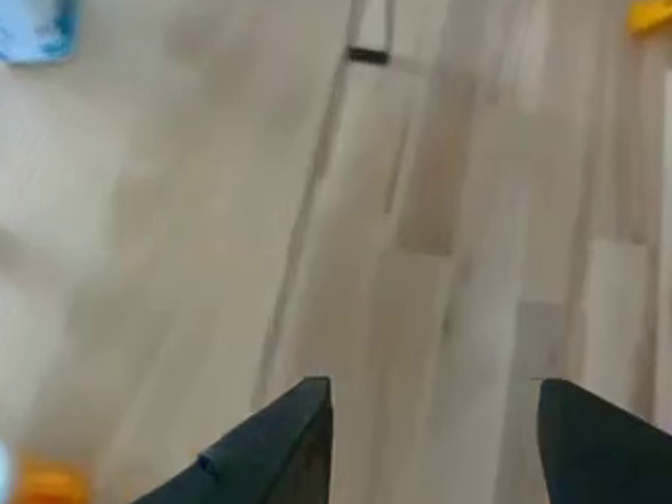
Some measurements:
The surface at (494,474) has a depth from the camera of 0.362 meters.
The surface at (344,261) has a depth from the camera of 0.425 meters.
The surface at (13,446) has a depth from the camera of 0.240 meters.
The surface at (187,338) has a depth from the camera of 0.250 meters.
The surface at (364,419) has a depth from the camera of 0.382 meters.
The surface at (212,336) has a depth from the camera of 0.250 meters.
